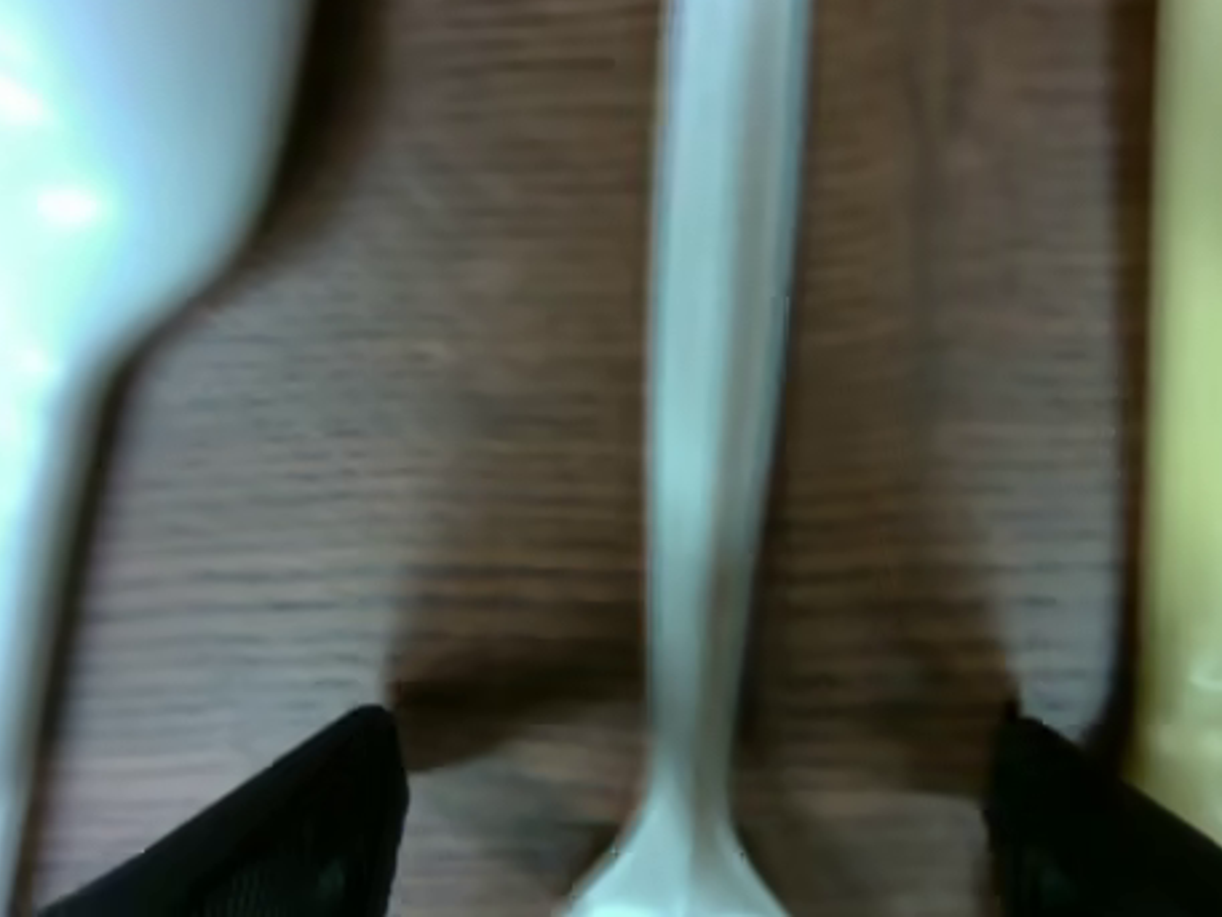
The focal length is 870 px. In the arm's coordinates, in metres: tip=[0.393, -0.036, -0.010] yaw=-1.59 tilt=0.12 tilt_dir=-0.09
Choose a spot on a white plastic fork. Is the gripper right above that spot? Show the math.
White plastic fork: at (675, 872)
Spot straight below the gripper: (691, 740)
Error right in the image ≈ -0.002 m
Error up in the image ≈ -0.015 m
Image right, in the arm's axes = (cos(yaw), sin(yaw)) = (cos(-1.59), sin(-1.59)) = (-0.019, -1.000)
Image up, in the arm's axes = (-sin(yaw), cos(yaw)) = (1.000, -0.019)
Move = error right · image right + error up · image up = -0.002 · (-0.019, -1.000) + (-0.015) · (1.000, -0.019) = (-0.015, 0.002) m
New position = tip + move = (0.393, -0.036) + (-0.015, 0.002) = (0.378, -0.034) m
Length of the move = √((-0.015)² + 0.002²) = 0.015 m
Lined up (within 0.02 m)? 0.015 < 0.02, so yes
